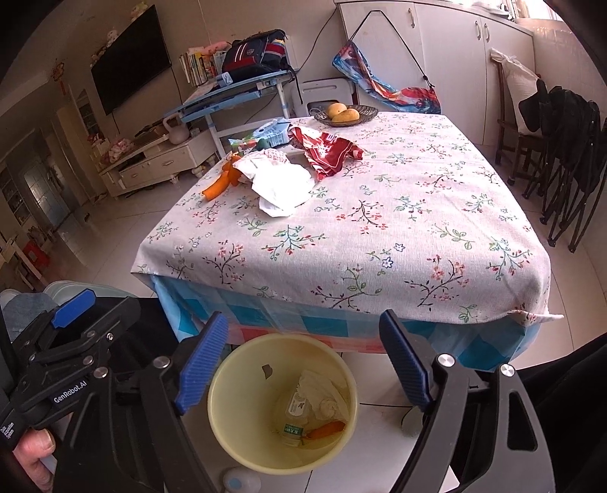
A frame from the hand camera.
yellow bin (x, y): (224, 413)
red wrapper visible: Yes.
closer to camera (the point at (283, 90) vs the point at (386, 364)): The point at (386, 364).
